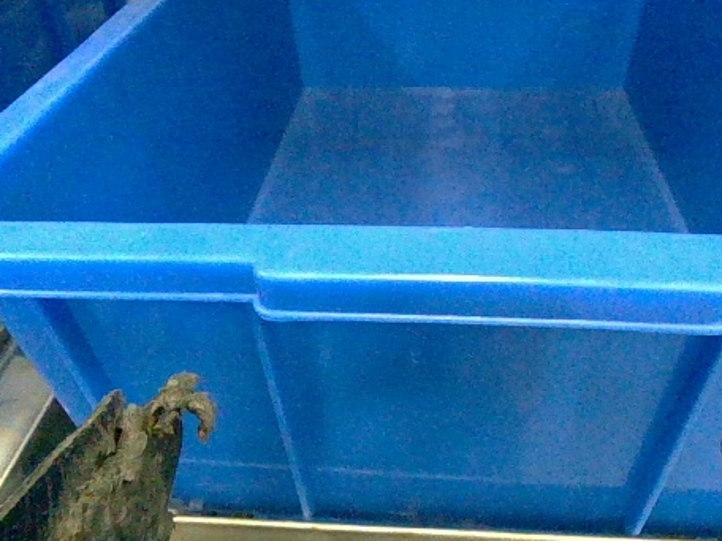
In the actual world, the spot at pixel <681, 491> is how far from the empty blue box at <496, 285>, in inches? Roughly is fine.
6
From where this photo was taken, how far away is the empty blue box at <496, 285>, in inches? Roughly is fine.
6
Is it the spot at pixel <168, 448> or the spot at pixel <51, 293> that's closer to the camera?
spot at pixel <168, 448>
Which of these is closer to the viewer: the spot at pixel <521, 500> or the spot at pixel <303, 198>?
spot at pixel <521, 500>
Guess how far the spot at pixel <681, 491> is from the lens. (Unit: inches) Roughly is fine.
9
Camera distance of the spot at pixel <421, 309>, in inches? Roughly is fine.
6
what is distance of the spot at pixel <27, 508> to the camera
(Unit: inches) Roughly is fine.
3
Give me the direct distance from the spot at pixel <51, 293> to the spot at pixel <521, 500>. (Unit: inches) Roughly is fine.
7
